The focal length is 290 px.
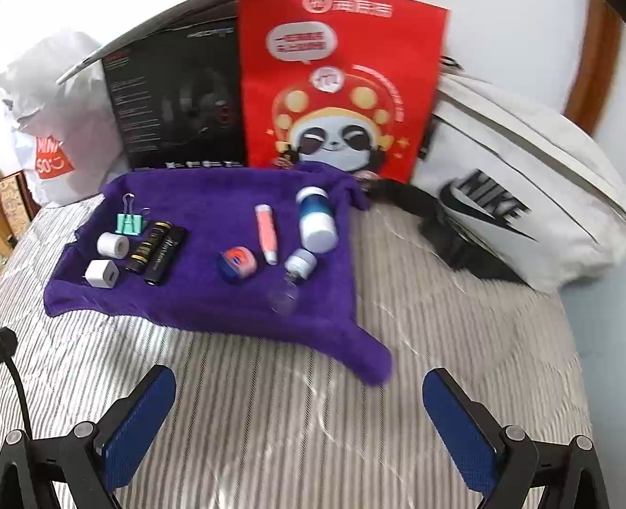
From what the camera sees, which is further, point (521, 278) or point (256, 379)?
point (521, 278)

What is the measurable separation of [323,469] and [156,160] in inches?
18.14

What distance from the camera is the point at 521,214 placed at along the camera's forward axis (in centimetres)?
27.5

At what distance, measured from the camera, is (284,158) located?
371mm

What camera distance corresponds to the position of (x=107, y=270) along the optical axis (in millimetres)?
260

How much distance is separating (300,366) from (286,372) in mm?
14

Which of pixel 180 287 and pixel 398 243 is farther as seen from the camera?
pixel 398 243

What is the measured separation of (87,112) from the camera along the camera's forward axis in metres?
0.29

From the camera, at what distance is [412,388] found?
22.5 cm

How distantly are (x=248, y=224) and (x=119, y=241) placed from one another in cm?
16.0

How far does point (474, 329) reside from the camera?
0.27m

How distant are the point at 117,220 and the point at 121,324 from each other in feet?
0.55

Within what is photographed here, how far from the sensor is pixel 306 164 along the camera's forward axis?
1.190 ft

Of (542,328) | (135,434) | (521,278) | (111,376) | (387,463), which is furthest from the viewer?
(521,278)

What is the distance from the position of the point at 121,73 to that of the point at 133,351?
36.2 centimetres

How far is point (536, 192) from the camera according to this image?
25.3 centimetres

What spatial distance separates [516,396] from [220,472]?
0.29 meters

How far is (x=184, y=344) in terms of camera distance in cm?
24.1

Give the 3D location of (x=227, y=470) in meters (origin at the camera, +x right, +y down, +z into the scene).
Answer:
(-0.066, 0.165, 0.172)

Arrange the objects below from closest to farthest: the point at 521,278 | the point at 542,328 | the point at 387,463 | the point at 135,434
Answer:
the point at 135,434
the point at 387,463
the point at 542,328
the point at 521,278

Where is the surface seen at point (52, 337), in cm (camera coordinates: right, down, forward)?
(-30.3, 8.7, 22.5)

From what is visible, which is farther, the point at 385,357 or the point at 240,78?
the point at 240,78

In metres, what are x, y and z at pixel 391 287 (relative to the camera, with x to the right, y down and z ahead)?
(0.083, 0.034, 0.297)
